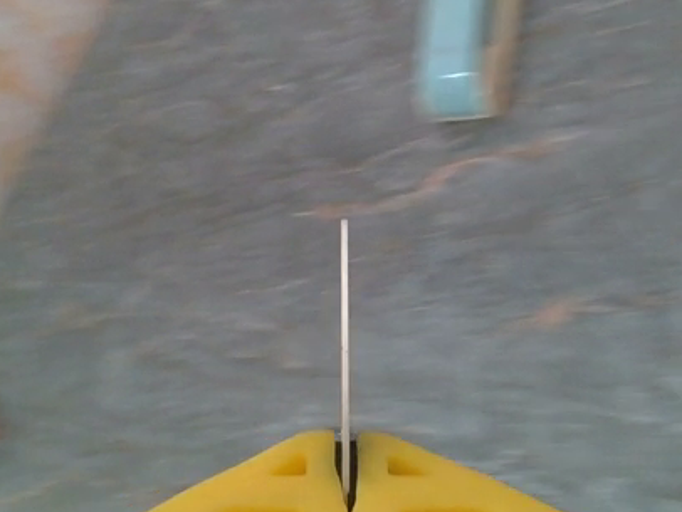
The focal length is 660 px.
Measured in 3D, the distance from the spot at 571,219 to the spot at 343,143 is 0.169 metres.
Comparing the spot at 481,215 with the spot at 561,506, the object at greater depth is the spot at 481,215.
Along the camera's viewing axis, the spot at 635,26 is 0.375 metres out.
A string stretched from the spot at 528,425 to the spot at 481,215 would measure 0.120 metres.
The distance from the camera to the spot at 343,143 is 0.452 metres.
